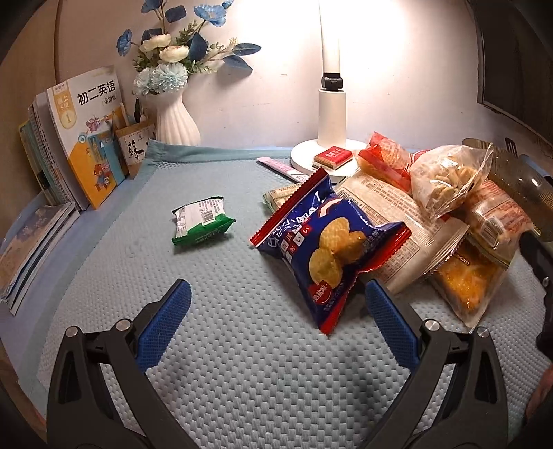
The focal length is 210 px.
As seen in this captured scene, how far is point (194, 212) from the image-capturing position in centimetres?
22.0

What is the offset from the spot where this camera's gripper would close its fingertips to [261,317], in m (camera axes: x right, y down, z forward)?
(-0.010, 0.036, 0.014)

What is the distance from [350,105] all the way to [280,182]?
0.776ft

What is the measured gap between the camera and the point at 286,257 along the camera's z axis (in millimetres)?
157

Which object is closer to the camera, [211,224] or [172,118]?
[211,224]

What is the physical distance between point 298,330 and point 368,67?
1.448 ft

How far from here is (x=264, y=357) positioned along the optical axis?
0.120 metres

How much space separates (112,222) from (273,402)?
31.5 cm

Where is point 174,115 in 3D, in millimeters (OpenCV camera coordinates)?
(-188, -195, 324)

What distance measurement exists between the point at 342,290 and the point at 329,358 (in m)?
0.047

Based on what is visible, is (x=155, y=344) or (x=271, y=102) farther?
(x=271, y=102)

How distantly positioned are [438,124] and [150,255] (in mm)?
588

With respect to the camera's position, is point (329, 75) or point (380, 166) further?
point (329, 75)

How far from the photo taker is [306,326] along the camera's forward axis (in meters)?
0.135

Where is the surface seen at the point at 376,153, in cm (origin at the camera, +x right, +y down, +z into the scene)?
(9.4, -6.4, 17.7)

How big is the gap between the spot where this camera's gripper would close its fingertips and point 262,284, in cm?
4.1

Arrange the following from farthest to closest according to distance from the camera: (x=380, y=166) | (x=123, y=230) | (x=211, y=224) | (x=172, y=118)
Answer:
(x=172, y=118), (x=123, y=230), (x=211, y=224), (x=380, y=166)

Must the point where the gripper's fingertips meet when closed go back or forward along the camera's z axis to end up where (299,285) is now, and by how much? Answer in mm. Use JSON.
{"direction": "forward", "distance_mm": 27}

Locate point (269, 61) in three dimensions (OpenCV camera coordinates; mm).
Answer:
(-14, -301, 320)

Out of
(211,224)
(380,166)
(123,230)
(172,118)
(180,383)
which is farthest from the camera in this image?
(172,118)

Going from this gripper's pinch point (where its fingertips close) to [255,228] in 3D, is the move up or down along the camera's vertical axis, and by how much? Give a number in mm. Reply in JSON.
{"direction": "up", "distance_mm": 27}

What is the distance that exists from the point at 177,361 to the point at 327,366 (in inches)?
4.09

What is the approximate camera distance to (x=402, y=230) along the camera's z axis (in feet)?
0.393

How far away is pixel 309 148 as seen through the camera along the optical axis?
34.0 centimetres

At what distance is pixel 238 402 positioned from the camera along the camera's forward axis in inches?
3.72

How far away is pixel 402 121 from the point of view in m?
0.361

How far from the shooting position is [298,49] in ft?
0.983
